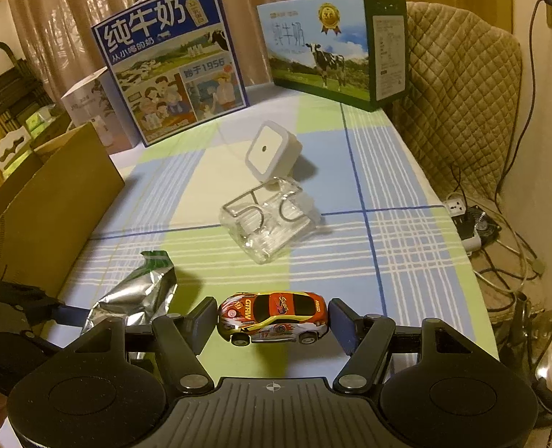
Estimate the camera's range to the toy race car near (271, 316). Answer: About 12.2 centimetres
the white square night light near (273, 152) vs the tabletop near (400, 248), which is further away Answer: The white square night light
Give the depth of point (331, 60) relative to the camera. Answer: About 39.4 centimetres
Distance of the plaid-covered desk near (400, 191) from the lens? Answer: About 27.4 centimetres
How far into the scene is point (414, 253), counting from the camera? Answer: About 21.8 centimetres
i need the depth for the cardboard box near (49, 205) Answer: About 25.3 centimetres
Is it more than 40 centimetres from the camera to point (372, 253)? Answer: No
